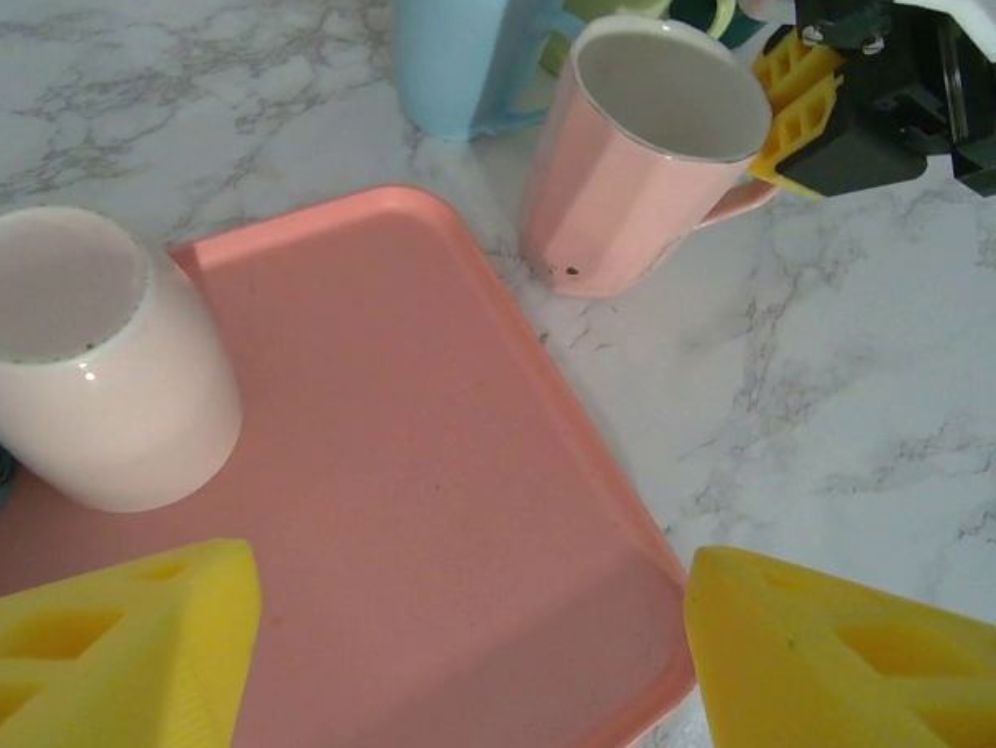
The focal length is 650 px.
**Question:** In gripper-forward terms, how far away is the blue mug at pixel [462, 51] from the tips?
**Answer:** 10.5 inches

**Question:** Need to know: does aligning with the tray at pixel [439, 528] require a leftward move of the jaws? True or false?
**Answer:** true

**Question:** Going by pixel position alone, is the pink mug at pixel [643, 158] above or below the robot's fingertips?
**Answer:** above

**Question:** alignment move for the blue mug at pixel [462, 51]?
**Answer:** left by 0.3 inches, then up by 2.3 inches

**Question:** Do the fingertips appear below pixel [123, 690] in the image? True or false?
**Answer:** false

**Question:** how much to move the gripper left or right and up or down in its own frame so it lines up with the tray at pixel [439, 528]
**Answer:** left by 0.6 inches, then down by 4.5 inches

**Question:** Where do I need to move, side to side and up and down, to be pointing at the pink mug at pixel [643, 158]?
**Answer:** right by 2.4 inches, then up by 1.1 inches

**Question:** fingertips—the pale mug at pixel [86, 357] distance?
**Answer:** 5.0 inches

